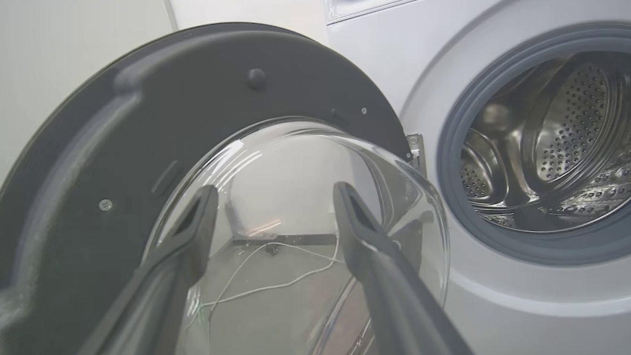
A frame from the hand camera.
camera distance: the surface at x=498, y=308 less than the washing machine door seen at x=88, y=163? Nope.
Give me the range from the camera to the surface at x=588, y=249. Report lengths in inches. About 17.9 in.
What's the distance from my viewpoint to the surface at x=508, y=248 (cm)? About 49.0 cm.
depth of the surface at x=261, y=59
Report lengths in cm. About 24.4 cm.
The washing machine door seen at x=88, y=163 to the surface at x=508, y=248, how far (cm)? About 56.5 cm.
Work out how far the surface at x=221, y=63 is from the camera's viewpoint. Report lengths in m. About 0.221 m.
